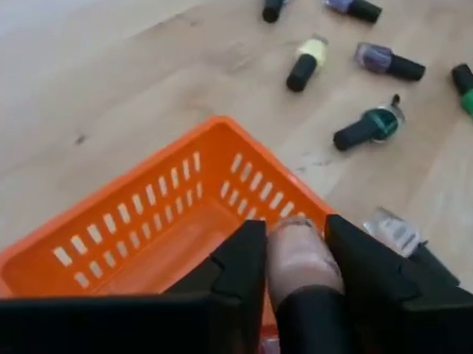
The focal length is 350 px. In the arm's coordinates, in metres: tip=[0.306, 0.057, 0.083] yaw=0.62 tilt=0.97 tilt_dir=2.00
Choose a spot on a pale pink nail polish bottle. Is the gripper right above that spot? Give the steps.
Pale pink nail polish bottle: pixel (294, 257)
Where the gripper would land: (295, 226)
Error right in the image: about -0.007 m
Error up in the image: about -0.017 m
Image right, in the arm's axes = (cos(yaw), sin(yaw)) = (cos(0.62), sin(0.62)) = (0.814, 0.581)
Image up, in the arm's axes = (-sin(yaw), cos(yaw)) = (-0.581, 0.814)
Move = error right * image right + error up * image up = -0.007 * (0.814, 0.581) + (-0.017) * (-0.581, 0.814) = (0.004, -0.018) m
Goal = tip + move = (0.306, 0.057) + (0.004, -0.018) = (0.310, 0.039) m
Distance to move = sqrt(0.004^2 + (-0.018)^2) = 0.018 m
Lined up (within 0.02 m)? 0.018 < 0.02, so yes
